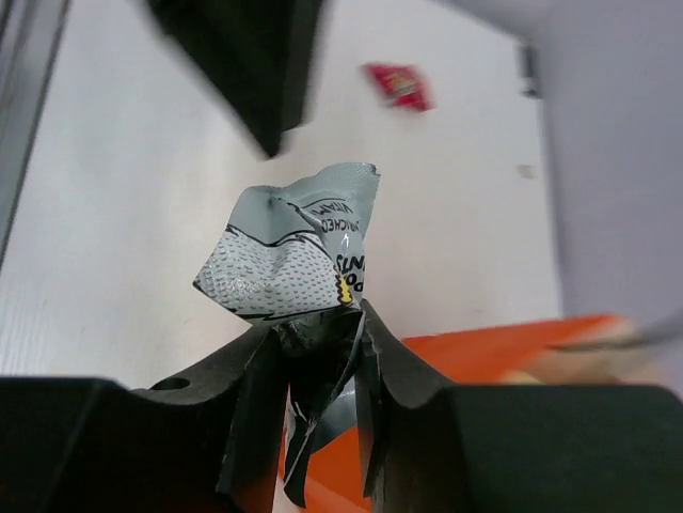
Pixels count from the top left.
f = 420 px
From the viewpoint of this shot, is the spot at (93,151) under 20 cm away? True or false?
=> false
Can the camera see the pink-red wrapper right now? True or false?
=> true
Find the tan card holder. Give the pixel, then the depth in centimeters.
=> not in view
What distance is the spot at (101,314) from the camera at? Give it in centimeters. Round it.
=> 39 cm
